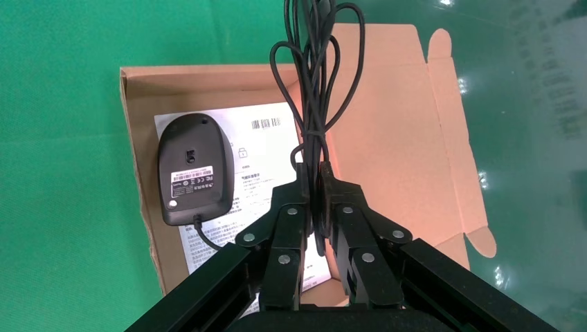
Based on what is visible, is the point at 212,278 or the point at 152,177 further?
the point at 152,177

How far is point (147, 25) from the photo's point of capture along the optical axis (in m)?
0.29

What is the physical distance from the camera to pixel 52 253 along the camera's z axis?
228 mm

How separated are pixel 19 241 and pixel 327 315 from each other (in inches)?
10.26

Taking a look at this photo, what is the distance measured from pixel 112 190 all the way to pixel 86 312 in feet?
0.32

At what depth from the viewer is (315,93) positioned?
137 millimetres

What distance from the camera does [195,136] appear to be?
260 millimetres

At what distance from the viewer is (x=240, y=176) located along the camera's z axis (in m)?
0.31

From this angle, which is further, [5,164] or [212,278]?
[5,164]

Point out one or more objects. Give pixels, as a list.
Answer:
- mouse [194,171]
- printed sheet [258,155]

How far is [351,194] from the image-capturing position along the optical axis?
5.00 inches

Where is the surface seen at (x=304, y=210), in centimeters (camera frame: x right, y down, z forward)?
(0.3, 1.6, 11.8)

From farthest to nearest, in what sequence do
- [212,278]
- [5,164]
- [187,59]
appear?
[187,59], [5,164], [212,278]

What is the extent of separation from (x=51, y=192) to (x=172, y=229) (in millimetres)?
96

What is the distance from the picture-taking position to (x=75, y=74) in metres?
0.25

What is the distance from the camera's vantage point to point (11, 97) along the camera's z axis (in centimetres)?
22.9

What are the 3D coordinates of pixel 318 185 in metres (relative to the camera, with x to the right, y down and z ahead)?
(0.011, 0.007, 0.143)

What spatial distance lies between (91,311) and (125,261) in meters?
0.04
